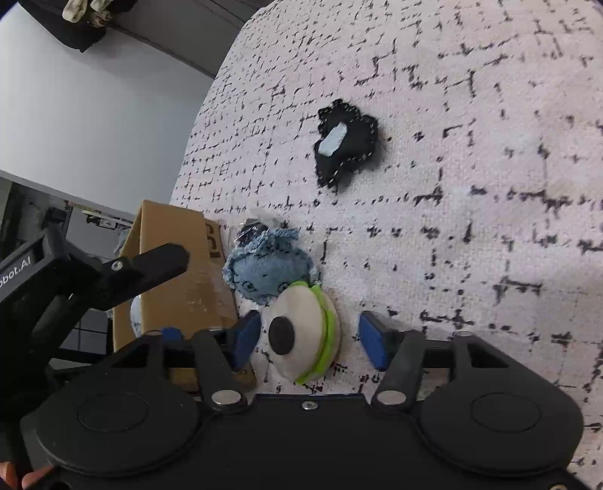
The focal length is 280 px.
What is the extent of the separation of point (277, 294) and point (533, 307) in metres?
0.153

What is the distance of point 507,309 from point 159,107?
159.7 centimetres

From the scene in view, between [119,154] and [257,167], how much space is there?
4.056 feet

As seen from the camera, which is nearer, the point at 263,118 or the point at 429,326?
the point at 429,326

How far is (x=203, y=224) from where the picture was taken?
11.18 inches

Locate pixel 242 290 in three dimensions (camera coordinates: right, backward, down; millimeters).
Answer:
(-47, -190, 29)

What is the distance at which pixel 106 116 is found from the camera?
988 mm

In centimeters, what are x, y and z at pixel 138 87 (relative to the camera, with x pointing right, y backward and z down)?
(-88.6, -107.8, -83.4)

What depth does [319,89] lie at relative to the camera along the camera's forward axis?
0.236 meters

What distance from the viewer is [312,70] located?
25.3 centimetres

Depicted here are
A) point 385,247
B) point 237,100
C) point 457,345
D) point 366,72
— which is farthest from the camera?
point 237,100

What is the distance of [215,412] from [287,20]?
507 mm

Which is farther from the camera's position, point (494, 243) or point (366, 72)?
point (366, 72)

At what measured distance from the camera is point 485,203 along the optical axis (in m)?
0.118

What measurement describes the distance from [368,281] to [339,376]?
6.1cm

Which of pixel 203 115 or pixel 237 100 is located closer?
pixel 237 100

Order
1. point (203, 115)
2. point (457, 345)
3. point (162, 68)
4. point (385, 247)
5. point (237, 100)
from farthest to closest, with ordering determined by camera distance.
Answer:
point (162, 68) > point (203, 115) > point (237, 100) > point (385, 247) > point (457, 345)

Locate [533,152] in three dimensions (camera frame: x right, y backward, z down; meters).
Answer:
(0.111, -0.100, -0.047)

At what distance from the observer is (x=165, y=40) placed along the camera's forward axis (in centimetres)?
105.3

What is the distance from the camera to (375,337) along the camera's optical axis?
0.102 m

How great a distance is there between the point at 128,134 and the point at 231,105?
1.116 m

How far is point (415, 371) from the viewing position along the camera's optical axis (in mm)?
67

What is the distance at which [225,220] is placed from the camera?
0.311 metres
